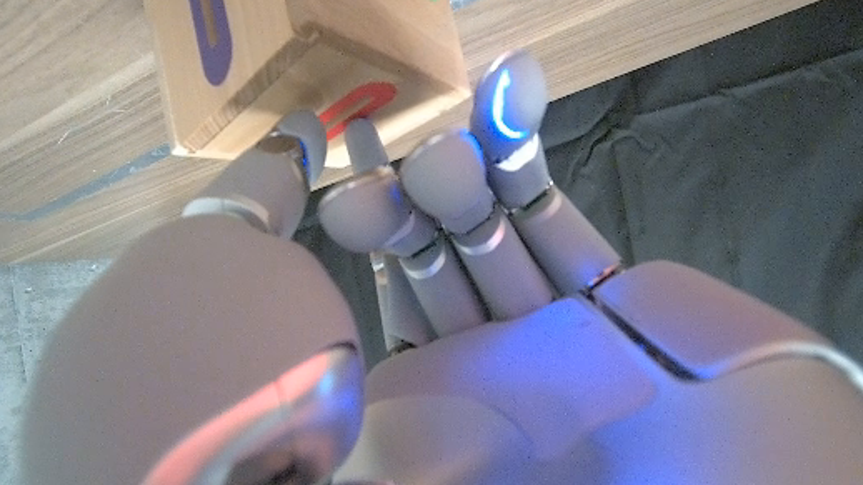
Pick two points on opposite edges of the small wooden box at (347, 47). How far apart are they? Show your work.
Real span ≈ 11.3 cm
Endpoints: (157, 47), (458, 47)
Span in the image = 458 - 157 = 301 px
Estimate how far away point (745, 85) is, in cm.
43.4
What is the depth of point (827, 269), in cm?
42.9
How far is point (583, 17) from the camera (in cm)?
30.5
